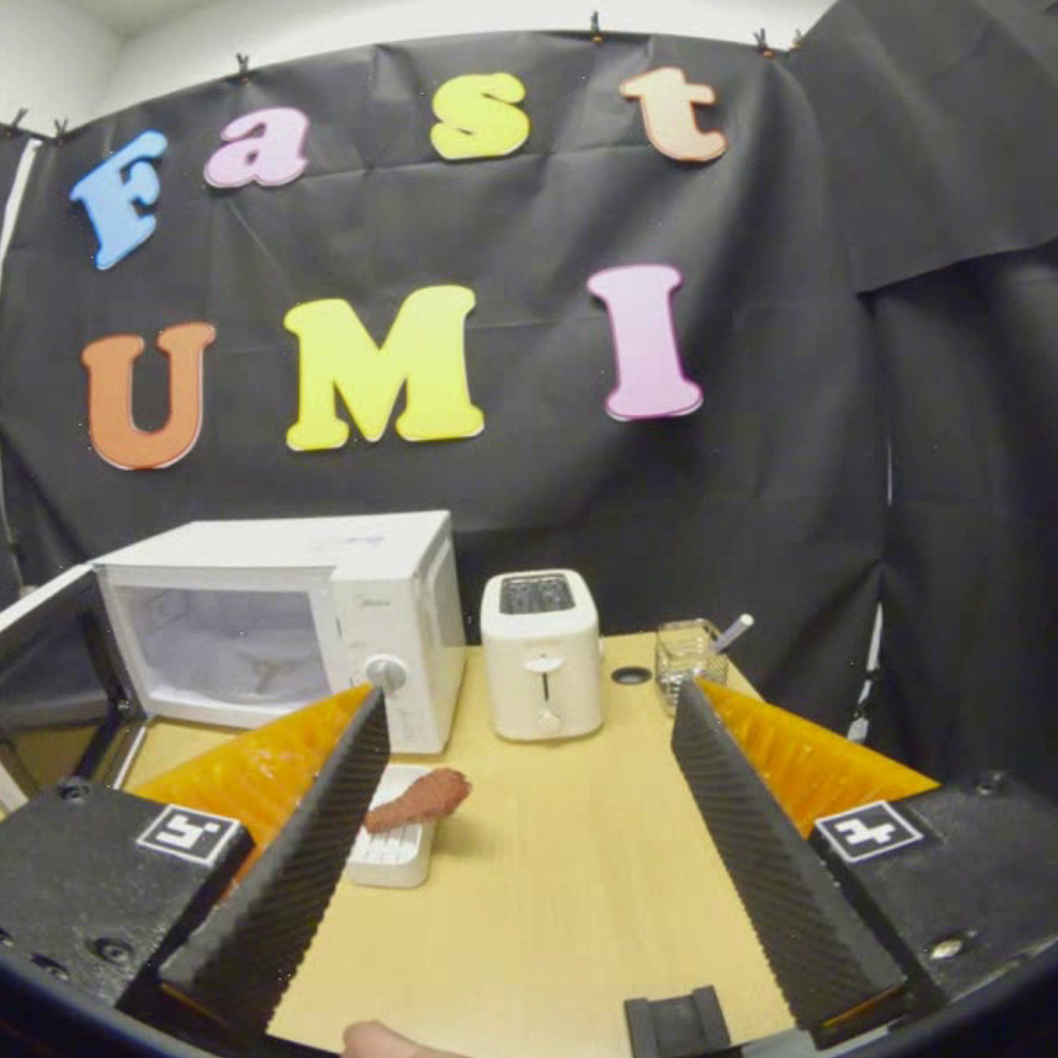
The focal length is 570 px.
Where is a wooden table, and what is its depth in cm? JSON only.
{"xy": [540, 902], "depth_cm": 32.3}
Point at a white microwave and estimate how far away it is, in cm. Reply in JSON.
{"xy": [362, 599], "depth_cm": 52.6}
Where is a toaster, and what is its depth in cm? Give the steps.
Position in the image: (540, 652)
Opposite edges: (484, 662), (603, 650)
Size in pixels = √((603 - 484)² + (662 - 650)²) = 120 px
Real size ≈ 13.0 cm
Distance from the camera = focal length × real size / size in pixels = 570 × 13.0 / 120 = 61.8 cm
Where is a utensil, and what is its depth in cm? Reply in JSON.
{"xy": [684, 656], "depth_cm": 63.2}
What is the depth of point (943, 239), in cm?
63.2
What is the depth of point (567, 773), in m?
0.516
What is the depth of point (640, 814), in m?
0.432
